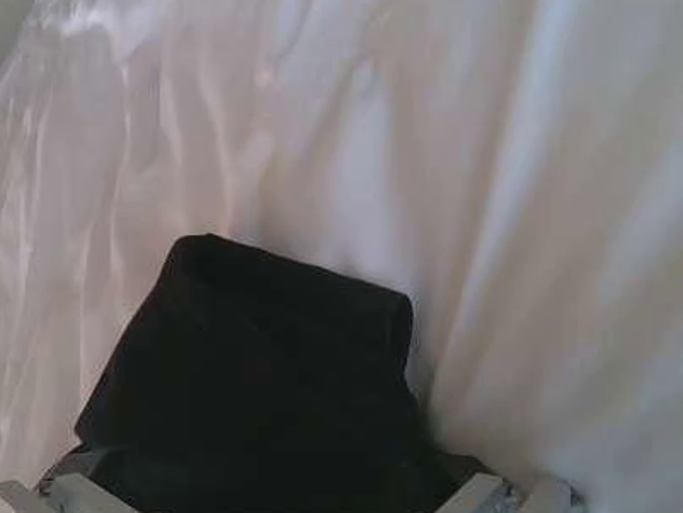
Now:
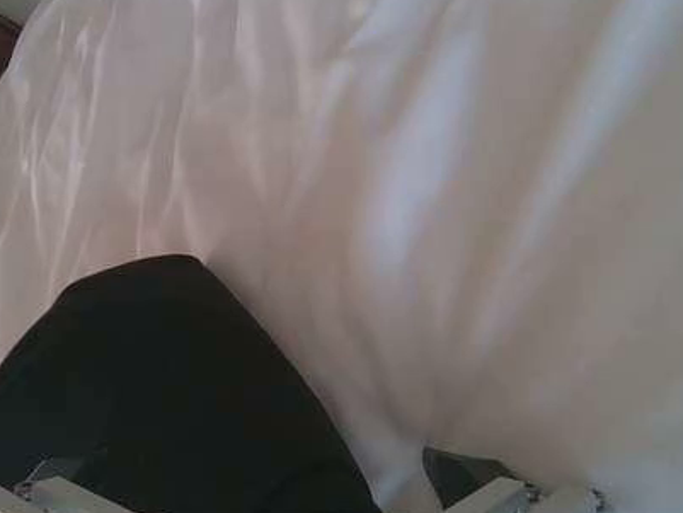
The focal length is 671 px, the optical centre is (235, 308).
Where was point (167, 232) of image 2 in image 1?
[107, 317]
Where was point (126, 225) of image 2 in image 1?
[72, 311]
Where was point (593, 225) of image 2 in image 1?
[507, 296]
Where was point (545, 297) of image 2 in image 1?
[469, 377]
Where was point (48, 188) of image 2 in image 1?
[2, 272]
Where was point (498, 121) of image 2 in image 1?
[404, 188]
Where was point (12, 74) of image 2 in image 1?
out of view
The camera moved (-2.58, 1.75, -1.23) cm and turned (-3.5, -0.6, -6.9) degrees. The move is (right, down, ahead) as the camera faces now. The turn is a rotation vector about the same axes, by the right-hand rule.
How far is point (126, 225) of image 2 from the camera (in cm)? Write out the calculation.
Match in image 1: (72, 311)
Lens distortion: small
Corrected for the turn = (72, 311) rotated by (3.5, 0.6, 6.9) degrees = (82, 251)
Shift in x = 82 - 126 = -44 px
Pixels from centre = 82 - 235 = -153 px
Depth = (focal length * move right - pixels from centre * move ahead) / shift = (671 * (-2.58) - (-153) * (-1.23)) / (-44) = (-1731.18 - 188.19) / (-44) = -1919.37 / (-44) = 43.6 cm
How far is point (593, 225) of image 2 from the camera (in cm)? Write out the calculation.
Match in image 1: (507, 296)
Lens distortion: small
Corrected for the turn = (507, 296) rotated by (3.5, 0.6, 6.9) degrees = (518, 288)
Shift in x = 518 - 593 = -75 px
Pixels from centre = 518 - 235 = 283 px
Depth = (focal length * move right - pixels from centre * move ahead) / shift = (671 * (-2.58) - 283 * (-1.23)) / (-75) = (-1731.18 - (-348.09)) / (-75) = -1383.09 / (-75) = 18.4 cm
